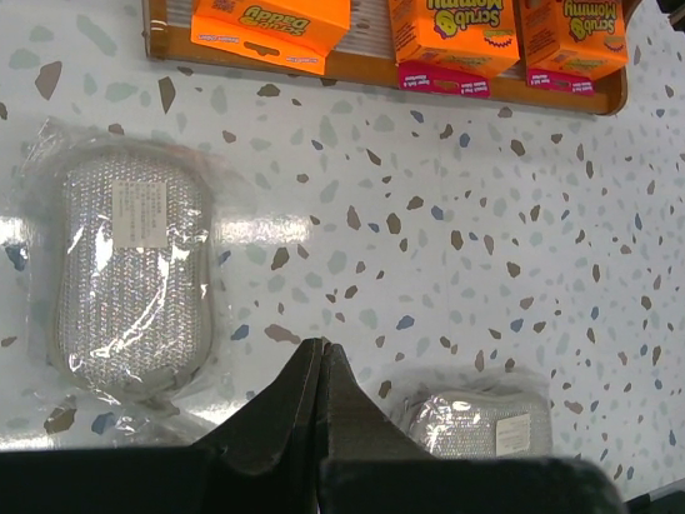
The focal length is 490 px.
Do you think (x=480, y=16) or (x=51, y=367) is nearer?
(x=51, y=367)

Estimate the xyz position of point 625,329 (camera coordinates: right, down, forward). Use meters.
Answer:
(0.336, 0.086, 0.567)

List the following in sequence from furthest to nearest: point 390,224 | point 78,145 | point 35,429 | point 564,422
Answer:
point 564,422 > point 390,224 > point 78,145 > point 35,429

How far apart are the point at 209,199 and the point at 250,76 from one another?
0.420 feet

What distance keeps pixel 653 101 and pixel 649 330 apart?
29.2cm

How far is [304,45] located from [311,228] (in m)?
0.139

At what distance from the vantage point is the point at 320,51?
379 millimetres

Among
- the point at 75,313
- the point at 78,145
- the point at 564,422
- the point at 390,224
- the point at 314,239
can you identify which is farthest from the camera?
the point at 564,422

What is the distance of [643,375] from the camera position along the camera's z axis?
1.893 ft

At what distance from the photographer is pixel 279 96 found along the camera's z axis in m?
0.396

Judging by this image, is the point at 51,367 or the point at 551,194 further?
the point at 551,194

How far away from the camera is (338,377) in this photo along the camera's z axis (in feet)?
0.357

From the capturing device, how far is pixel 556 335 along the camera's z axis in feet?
1.695

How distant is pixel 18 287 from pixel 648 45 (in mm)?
737

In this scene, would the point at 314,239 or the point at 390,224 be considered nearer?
the point at 314,239

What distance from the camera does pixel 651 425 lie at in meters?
0.579

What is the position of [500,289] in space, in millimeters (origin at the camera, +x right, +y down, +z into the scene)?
(158, 33, 485)

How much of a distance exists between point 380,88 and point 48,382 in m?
0.347

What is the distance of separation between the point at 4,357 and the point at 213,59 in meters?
0.242

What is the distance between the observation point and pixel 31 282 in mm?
313

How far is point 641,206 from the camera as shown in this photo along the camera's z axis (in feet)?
1.954

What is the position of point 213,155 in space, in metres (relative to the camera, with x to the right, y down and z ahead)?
(-0.097, -0.076, 0.370)

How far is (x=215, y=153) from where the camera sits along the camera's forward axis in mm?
371
